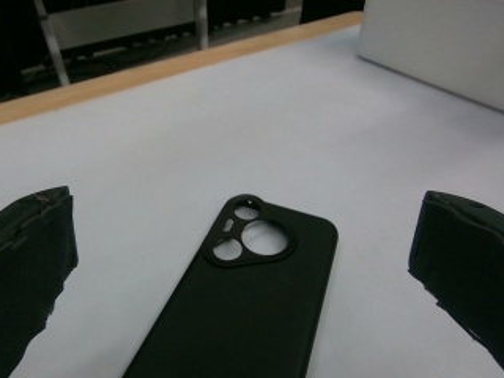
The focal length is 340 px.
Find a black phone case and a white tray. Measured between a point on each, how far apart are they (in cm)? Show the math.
Black phone case: at (240, 307), depth ≈ 18.0 cm
White tray: at (459, 54), depth ≈ 34.0 cm
Difference across the image ≈ 30.6 cm
Depth difference = 34.0 − 18.0 = 16.0 cm
Distance = √(difference across the image² + depth difference²) = √(30.6² + 16.0²) = 34.5 cm
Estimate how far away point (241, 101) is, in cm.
36.4
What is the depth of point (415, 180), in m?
0.266
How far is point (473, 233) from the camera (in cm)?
7.3
